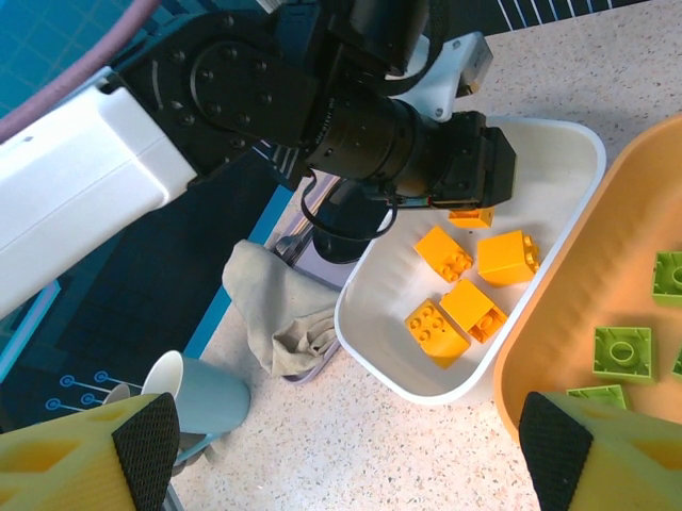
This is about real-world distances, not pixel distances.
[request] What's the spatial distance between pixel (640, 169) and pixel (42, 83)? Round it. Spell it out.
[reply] Sixty-four centimetres.
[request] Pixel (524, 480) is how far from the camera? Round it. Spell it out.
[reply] Twenty-nine centimetres.
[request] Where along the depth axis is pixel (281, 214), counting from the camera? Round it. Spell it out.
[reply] Sixty-eight centimetres.
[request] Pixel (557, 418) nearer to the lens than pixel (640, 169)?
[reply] Yes.
